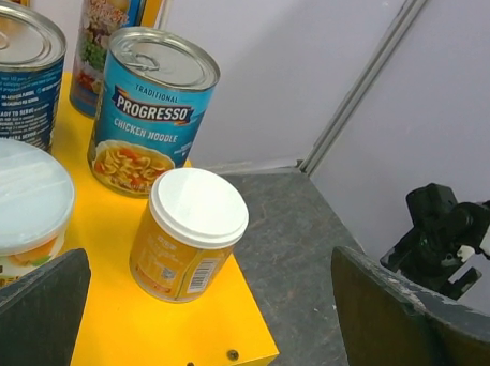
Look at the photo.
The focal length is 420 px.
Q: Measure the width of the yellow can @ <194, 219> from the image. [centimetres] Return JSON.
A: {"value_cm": 5.9}
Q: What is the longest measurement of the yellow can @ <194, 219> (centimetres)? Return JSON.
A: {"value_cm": 9.3}
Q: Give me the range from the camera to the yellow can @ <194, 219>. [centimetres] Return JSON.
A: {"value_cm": 25.6}
